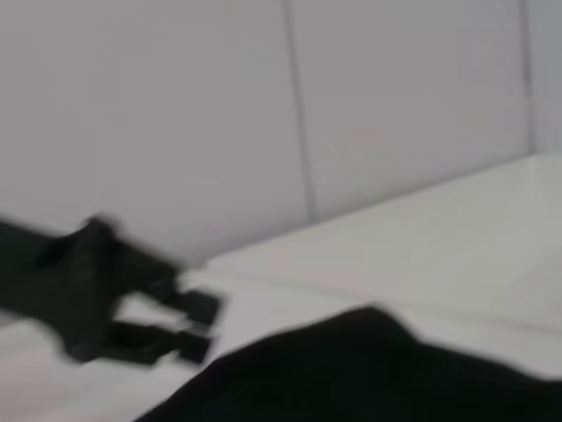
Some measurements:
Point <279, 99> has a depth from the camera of 40 inches.
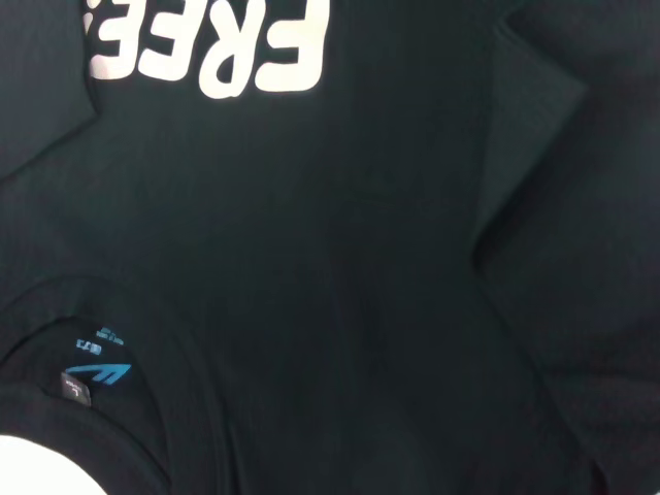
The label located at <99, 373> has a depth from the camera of 12 inches.
